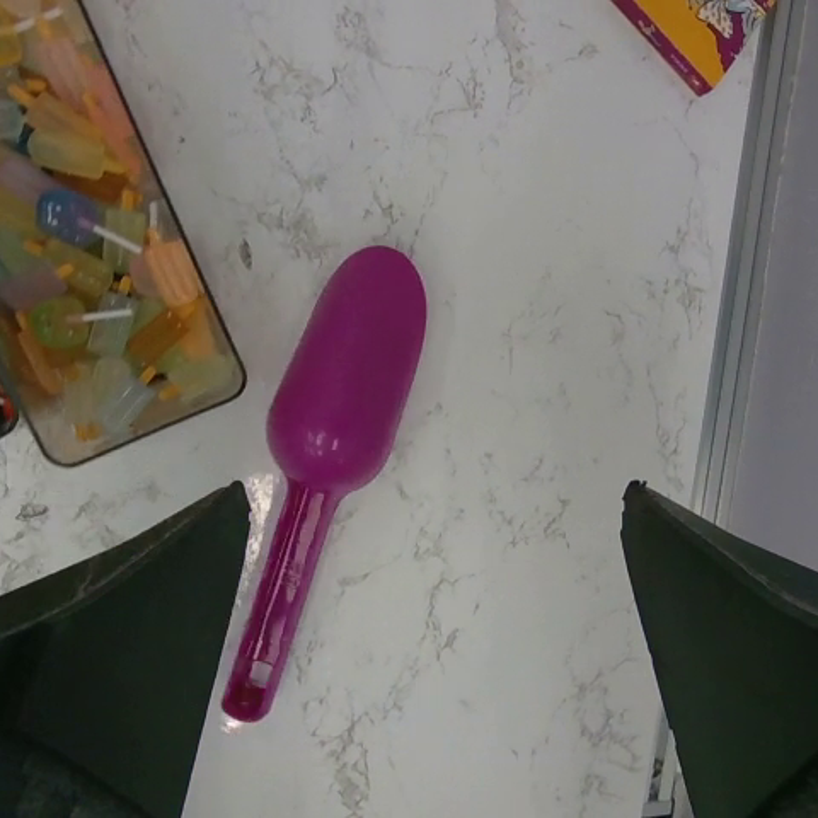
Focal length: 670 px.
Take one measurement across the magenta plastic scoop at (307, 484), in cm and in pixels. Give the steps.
Real size: about 22.8 cm
Endpoints: (223, 697), (400, 254)
Size in the image = sqrt((400 - 223)^2 + (697 - 254)^2) = 477 px
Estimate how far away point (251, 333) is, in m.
0.32
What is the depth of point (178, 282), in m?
0.29
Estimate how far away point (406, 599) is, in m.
0.36
